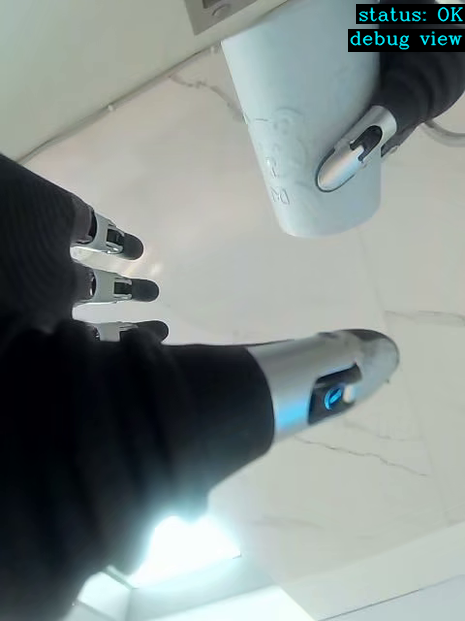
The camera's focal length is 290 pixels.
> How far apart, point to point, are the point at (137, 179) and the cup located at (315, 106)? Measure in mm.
approximately 609 millimeters
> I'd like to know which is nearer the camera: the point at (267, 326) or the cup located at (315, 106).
the cup located at (315, 106)
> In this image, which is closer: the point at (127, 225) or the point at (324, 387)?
the point at (324, 387)
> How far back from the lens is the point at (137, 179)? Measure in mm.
approximately 637 millimeters
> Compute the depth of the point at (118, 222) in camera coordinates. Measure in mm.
approximately 677 millimeters
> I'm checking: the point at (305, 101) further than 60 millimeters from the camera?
yes
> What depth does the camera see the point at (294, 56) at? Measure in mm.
approximately 118 millimeters
